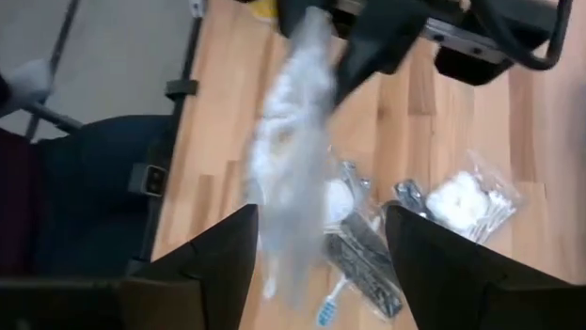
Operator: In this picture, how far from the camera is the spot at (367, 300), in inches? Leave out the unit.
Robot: 15.4
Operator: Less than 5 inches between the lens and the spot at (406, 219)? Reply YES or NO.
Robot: YES
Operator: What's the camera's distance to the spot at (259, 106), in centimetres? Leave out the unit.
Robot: 48.9
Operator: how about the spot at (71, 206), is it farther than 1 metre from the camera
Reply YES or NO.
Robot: NO
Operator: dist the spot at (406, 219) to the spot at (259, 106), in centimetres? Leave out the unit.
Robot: 42.4
